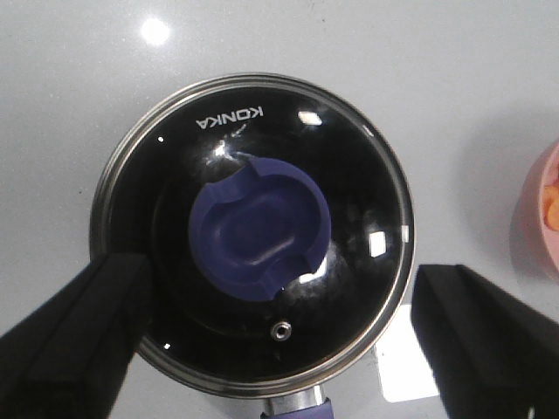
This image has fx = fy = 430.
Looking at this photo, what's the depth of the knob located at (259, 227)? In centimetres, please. Its depth is about 18.7 cm.
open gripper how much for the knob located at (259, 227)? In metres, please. That'd be about 0.062 m.
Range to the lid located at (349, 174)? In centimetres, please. 23.5 cm from the camera.
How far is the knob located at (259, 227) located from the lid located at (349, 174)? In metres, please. 0.071 m or so.
